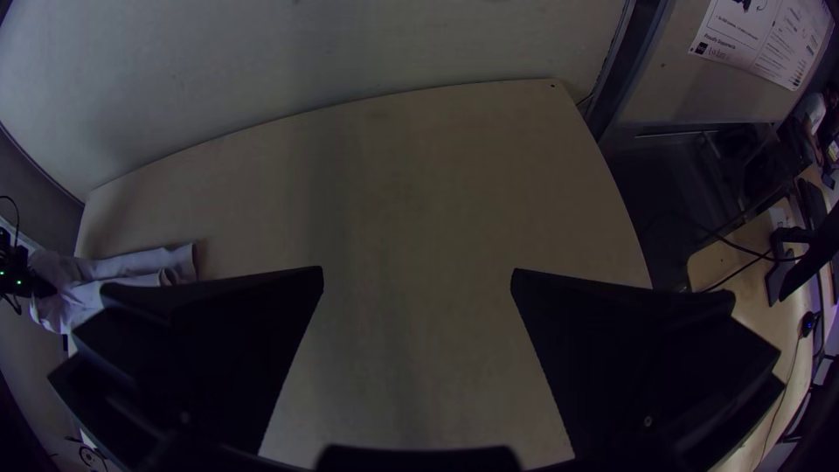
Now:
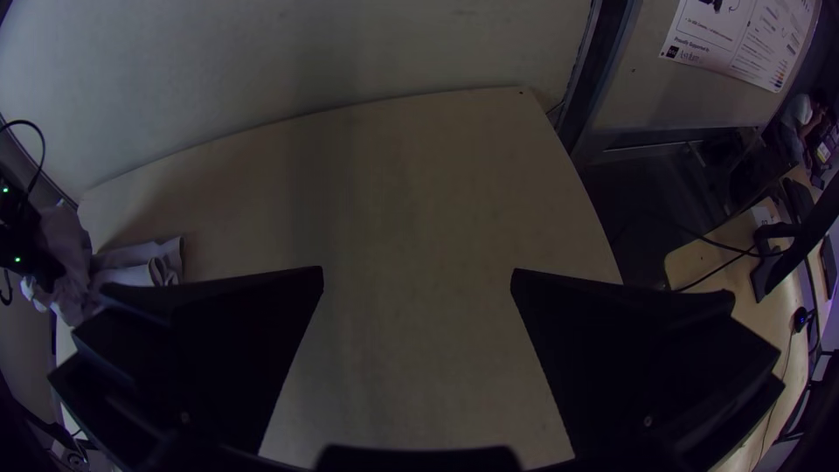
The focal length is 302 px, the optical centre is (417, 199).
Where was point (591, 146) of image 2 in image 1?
[615, 138]
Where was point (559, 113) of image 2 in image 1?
[587, 105]
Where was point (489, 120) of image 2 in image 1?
[521, 115]
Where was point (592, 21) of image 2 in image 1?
[627, 14]
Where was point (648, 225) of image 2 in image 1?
[663, 215]
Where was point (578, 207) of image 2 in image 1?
[612, 213]
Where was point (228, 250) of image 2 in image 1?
[244, 259]
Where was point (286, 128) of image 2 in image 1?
[301, 123]
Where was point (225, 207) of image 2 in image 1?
[238, 211]
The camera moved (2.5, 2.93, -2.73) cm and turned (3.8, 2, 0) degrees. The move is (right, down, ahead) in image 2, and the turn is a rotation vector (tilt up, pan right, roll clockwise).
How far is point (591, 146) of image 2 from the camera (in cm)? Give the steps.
Match in image 1: (615, 138)
Lens distortion: too large to triangulate
Depth by eye ≈ 67.8 cm
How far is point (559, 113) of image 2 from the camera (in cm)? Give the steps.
Match in image 1: (587, 105)
Lens distortion: too large to triangulate
Depth by eye ≈ 57.9 cm
